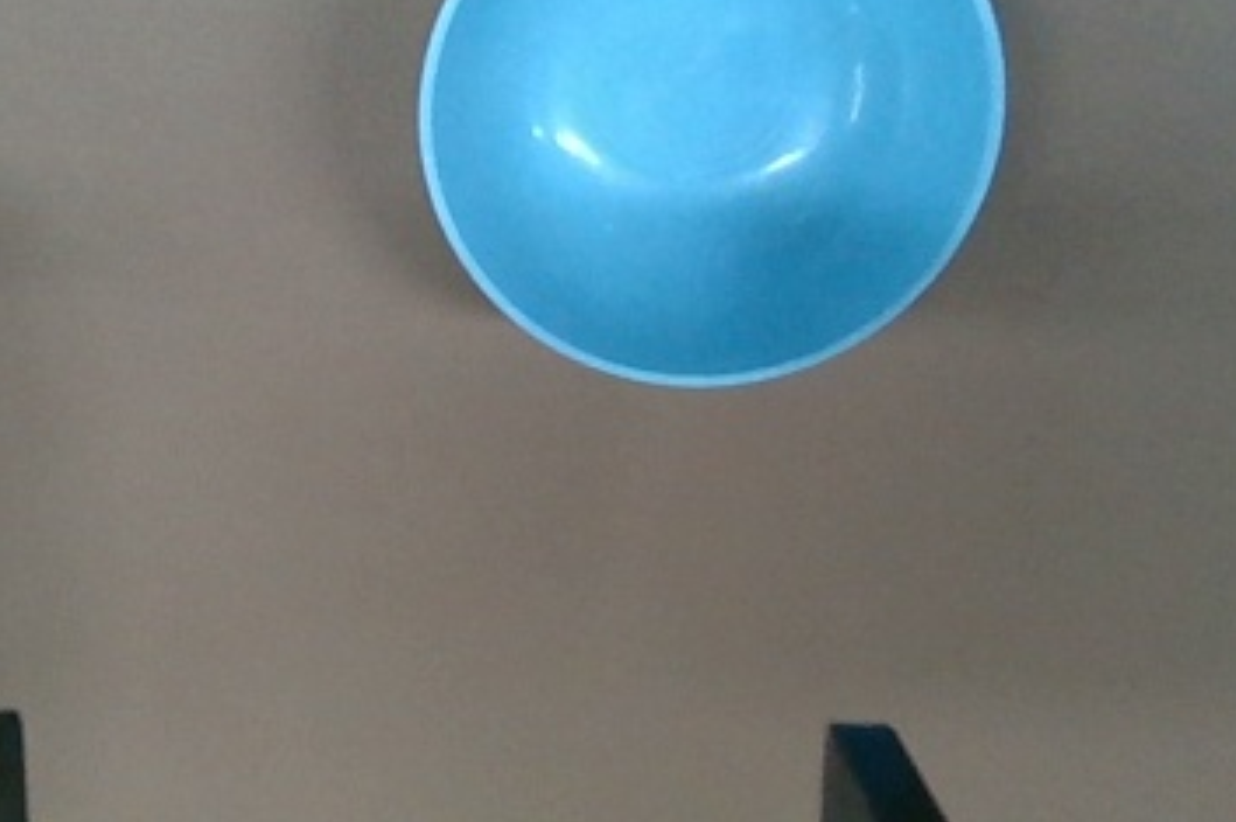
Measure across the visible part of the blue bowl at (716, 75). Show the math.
Real span ≈ 13.4 cm
Edge pixels: (421, 103), (1003, 103)
Apparent span = 1003 - 421 = 582 px
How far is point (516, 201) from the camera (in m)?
0.353
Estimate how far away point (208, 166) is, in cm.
38.4
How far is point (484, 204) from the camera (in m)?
0.342
